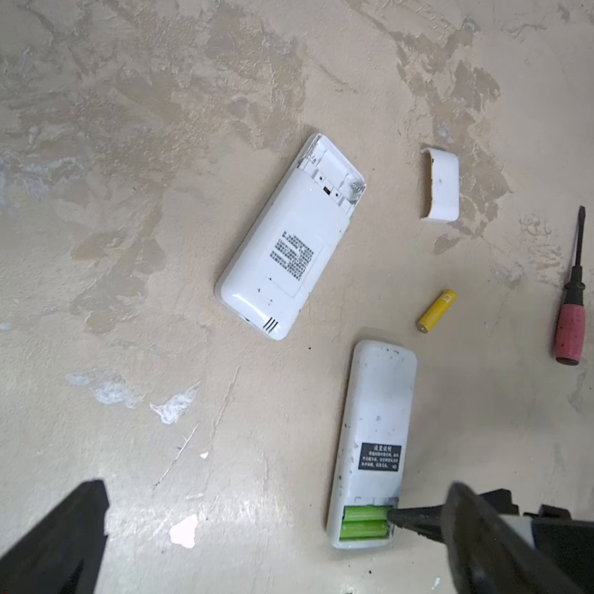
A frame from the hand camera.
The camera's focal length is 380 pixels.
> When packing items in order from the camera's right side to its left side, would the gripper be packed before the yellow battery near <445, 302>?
No
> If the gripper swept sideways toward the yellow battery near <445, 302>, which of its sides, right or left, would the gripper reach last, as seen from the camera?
Right
